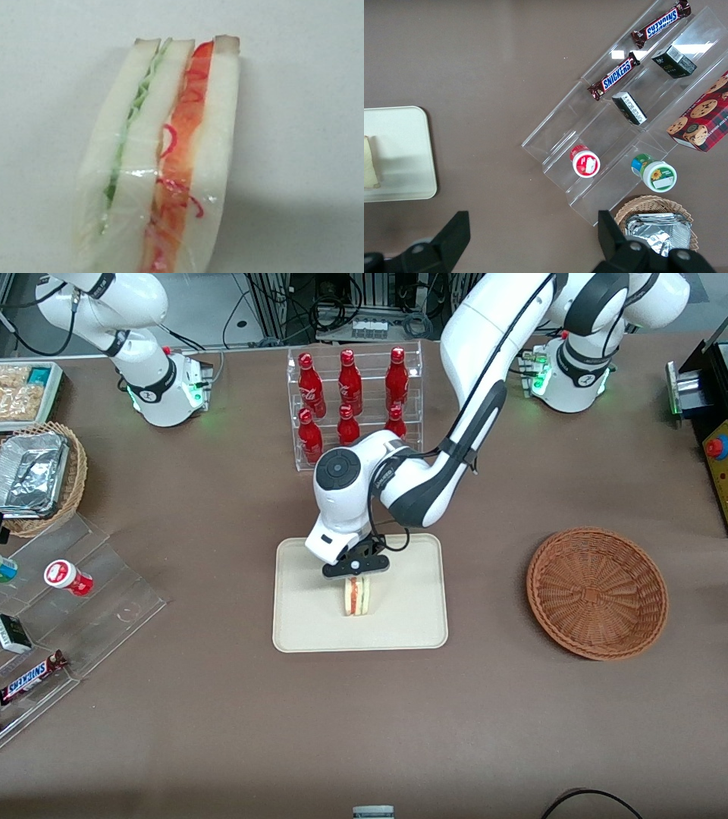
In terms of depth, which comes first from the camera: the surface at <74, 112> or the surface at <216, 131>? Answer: surface at <216, 131>
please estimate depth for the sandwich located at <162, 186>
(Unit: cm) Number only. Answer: 13.2
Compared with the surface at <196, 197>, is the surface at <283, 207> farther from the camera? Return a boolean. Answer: true
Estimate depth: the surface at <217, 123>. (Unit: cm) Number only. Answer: 15.2
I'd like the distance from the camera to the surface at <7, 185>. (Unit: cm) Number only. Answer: 21.9
